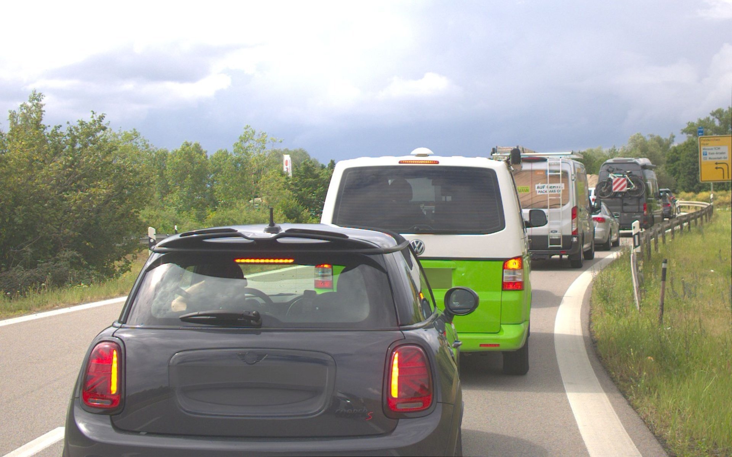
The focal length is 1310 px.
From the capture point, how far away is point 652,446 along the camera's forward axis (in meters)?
8.33

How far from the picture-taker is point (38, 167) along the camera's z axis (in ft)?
102

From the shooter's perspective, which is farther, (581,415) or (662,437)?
(581,415)

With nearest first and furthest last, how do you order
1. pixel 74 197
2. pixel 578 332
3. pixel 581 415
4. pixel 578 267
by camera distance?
pixel 581 415, pixel 578 332, pixel 578 267, pixel 74 197

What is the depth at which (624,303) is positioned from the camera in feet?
60.8

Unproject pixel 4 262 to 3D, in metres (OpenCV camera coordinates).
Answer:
(-8.52, 0.91, 31.00)

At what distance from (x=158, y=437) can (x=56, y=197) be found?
2606 cm

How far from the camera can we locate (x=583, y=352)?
44.1 feet

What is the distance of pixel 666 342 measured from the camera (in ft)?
43.0

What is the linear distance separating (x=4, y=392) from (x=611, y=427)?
488cm

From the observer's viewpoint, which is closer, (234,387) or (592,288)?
(234,387)

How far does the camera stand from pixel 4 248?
30244 millimetres

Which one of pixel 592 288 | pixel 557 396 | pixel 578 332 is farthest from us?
pixel 592 288

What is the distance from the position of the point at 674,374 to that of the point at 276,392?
7.24 m

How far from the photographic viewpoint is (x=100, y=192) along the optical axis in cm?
3059

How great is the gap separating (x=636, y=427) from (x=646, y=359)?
3.59 m

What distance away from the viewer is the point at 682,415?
9502 mm

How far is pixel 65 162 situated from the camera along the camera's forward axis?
96.4 feet

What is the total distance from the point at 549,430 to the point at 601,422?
484 mm

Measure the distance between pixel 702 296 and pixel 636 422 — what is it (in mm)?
11315

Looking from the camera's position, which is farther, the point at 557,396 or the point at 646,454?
the point at 557,396

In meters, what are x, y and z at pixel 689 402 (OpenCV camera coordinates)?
(2.43, 1.32, 9.74)

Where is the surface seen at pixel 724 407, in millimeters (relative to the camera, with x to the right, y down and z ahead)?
(2617, 1326, 9483)
